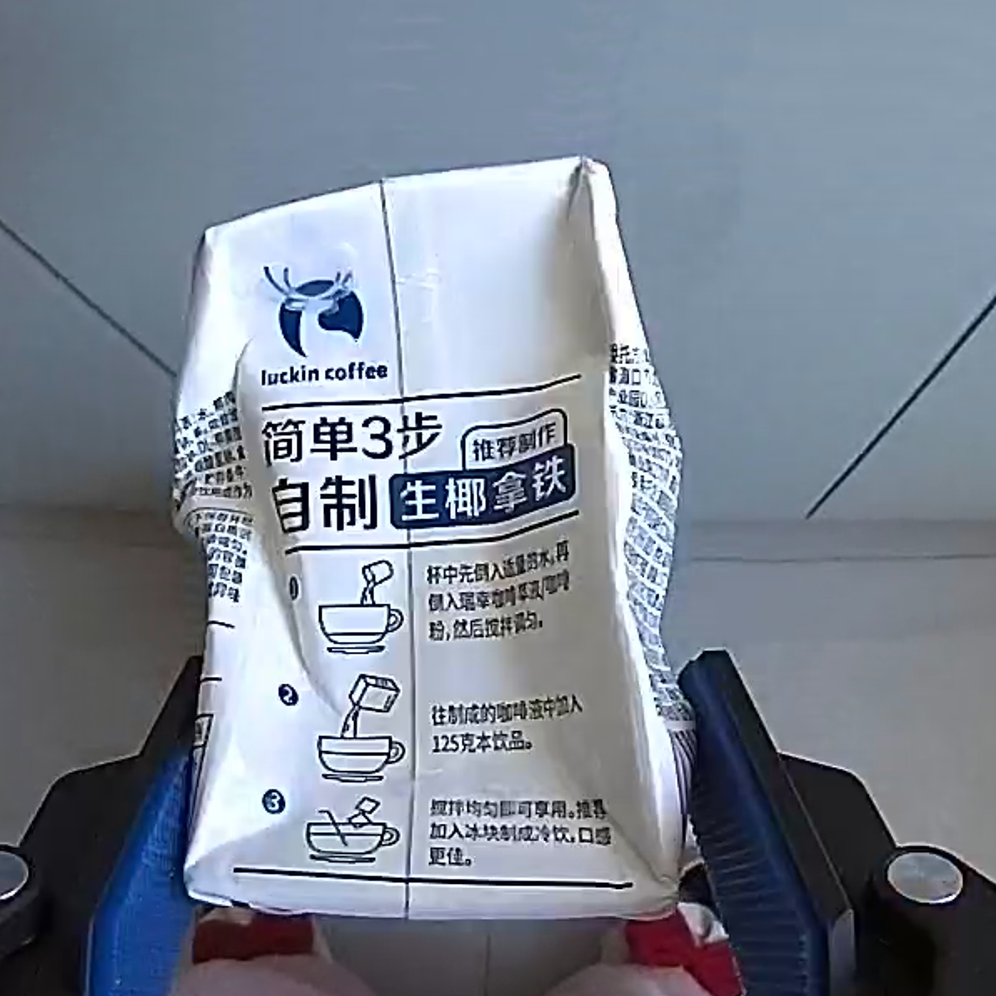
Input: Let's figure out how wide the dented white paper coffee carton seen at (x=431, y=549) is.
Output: About 50 millimeters, judging by the image.
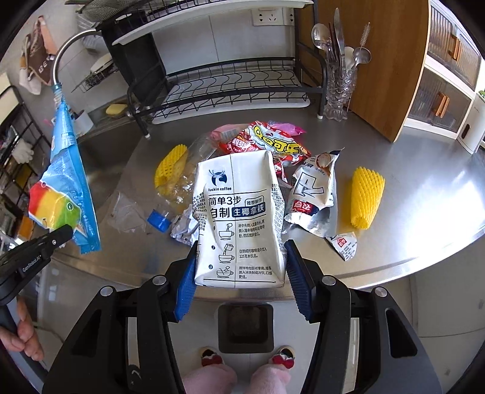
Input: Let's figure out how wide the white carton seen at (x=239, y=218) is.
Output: About 50 millimeters, judging by the image.
